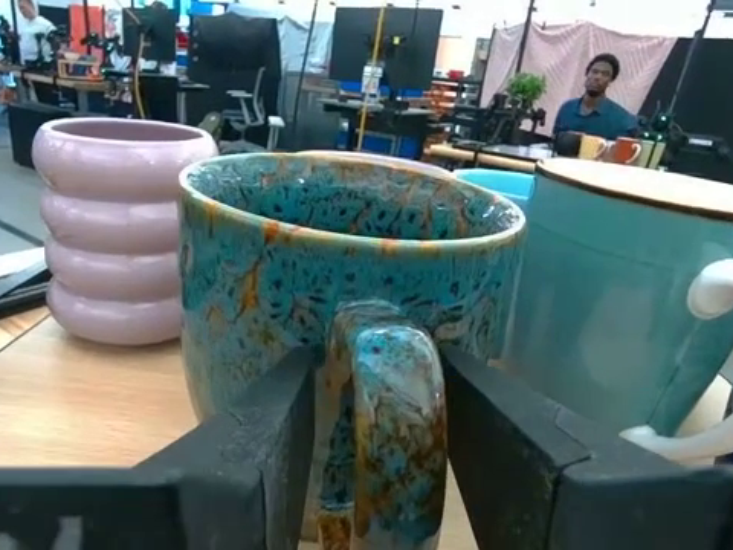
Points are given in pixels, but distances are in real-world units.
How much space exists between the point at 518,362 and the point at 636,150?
2416 mm

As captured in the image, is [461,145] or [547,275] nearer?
[547,275]

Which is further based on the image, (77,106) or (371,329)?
(77,106)

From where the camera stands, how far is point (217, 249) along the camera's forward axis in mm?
107

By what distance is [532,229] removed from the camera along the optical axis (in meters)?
0.213

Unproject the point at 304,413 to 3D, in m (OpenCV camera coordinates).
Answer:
(-0.011, 0.024, 0.085)

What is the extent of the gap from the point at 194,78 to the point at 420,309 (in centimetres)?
547.4

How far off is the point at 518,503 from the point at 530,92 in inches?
125.15

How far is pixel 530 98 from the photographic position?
292.9 centimetres

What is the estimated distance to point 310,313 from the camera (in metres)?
0.103

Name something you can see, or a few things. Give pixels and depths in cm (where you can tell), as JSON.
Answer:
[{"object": "dark teal-glazed mug", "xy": [353, 329]}, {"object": "ribbed lavender mug", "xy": [121, 229], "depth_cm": 22.5}]

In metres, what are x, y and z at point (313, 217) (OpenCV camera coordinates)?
(-0.019, -0.021, 0.177)

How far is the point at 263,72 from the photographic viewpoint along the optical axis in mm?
4942

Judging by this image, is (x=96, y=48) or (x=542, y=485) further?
(x=96, y=48)

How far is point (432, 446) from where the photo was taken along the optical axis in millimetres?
80

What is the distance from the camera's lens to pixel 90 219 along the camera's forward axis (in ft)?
0.726

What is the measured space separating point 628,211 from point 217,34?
17.865ft

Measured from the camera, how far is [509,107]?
292.6cm
